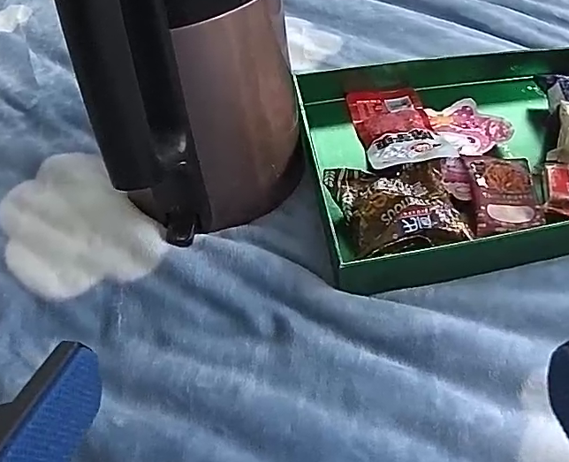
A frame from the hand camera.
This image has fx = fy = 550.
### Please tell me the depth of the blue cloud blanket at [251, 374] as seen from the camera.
Approx. 29.7 cm

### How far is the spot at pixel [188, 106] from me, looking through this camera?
Approx. 31.7 cm

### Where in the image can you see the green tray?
[527, 246]

